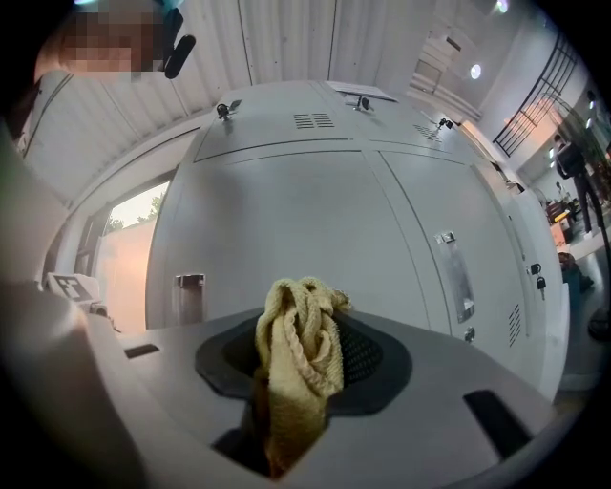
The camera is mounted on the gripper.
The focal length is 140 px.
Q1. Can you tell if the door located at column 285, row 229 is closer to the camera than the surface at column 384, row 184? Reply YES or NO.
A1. YES

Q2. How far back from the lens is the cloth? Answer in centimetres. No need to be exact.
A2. 6 cm

